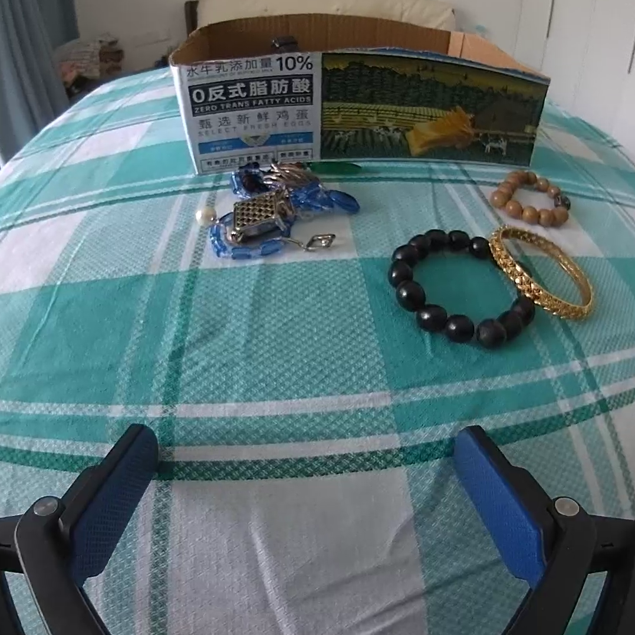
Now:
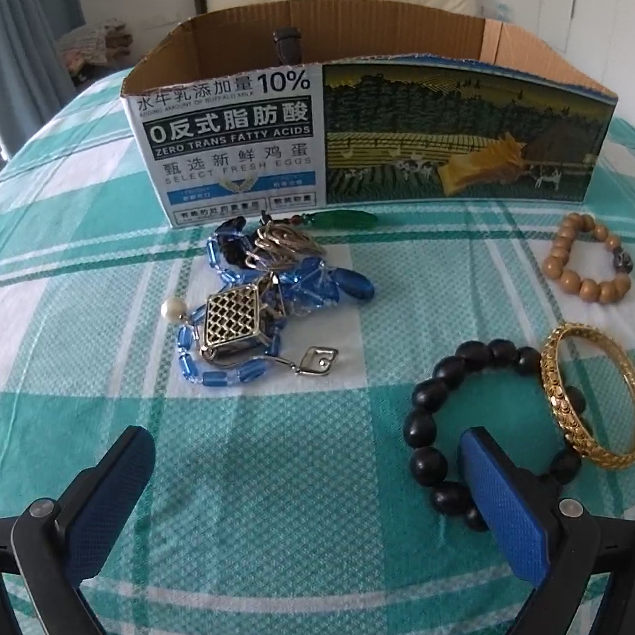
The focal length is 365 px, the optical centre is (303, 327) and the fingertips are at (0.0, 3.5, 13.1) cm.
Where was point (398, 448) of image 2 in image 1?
[385, 293]
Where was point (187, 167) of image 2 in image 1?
[217, 123]
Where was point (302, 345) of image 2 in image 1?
[307, 235]
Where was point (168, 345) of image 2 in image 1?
[201, 240]
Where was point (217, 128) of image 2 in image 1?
[244, 94]
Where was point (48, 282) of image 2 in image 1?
[86, 213]
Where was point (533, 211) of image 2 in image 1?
[485, 170]
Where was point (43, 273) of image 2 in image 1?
[81, 208]
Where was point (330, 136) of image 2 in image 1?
[325, 105]
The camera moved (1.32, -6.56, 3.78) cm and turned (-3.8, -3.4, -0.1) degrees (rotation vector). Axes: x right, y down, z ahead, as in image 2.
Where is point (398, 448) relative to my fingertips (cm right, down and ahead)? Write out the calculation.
Match in image 1: (385, 293)
Lens distortion: small
With the camera's turn undone = (385, 293) rotated by (3.8, 3.4, 0.1) degrees = (409, 268)
Parallax in y = 268 − 448 = -180 px
Pixels from centre = 268 − 327 = -59 px
Depth = (focal length × move down − pixels from centre × move ahead) ÷ parallax = (365 × (-6.56) − (-59) × 3.78) ÷ (-180) = (-2394.4 − (-223.02)) ÷ (-180) = -2171.38 ÷ (-180) = 12.1 cm
Right of the camera ≈ 3.3 cm
Down from the camera ≈ 4.3 cm
From the fingertips = (right, down, depth) − fingertips = (3.3, 4.3, 12.1) − (0.0, 3.5, 13.1) = (3.3, 0.8, -1.0) cm
Would closing now pinch that exact spot? maybe
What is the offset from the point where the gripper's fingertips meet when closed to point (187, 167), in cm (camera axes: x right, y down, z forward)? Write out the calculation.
Match in image 1: (217, 123)
Lens distortion: too large to triangulate
Estimated depth ≈ 15.8 cm
Right of the camera ≈ -5.6 cm
Down from the camera ≈ -7.7 cm
From the fingertips = (right, down, depth) − fingertips = (-5.6, -7.7, 15.8) − (0.0, 3.5, 13.1) = (-5.6, -11.2, 2.7) cm
Would closing now pinch that exact spot? no
